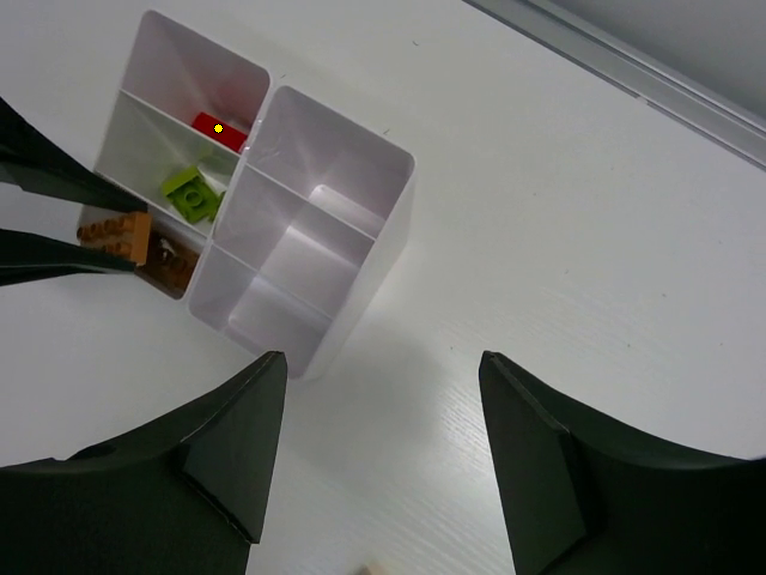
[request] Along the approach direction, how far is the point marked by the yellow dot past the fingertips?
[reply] 0.250 metres
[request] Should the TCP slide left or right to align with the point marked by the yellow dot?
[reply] left
